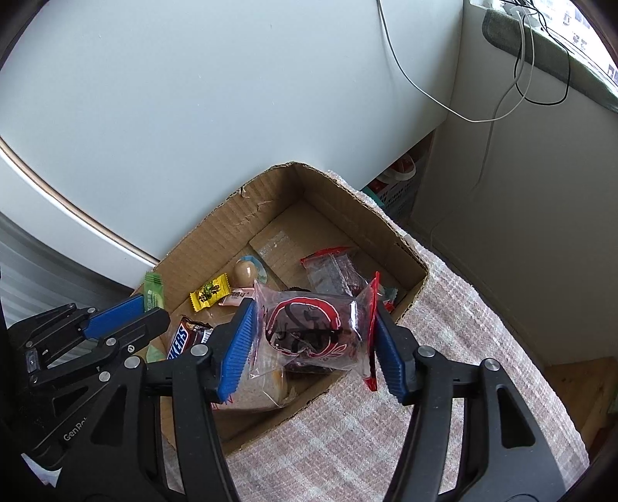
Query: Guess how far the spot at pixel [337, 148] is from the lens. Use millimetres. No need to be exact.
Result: about 293 mm
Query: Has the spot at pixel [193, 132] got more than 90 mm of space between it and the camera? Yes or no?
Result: yes
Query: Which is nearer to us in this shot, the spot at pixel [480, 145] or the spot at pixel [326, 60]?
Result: the spot at pixel [326, 60]
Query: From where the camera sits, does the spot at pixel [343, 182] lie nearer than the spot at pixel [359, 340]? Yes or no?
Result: no
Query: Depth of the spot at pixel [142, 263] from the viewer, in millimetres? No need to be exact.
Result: about 196 mm
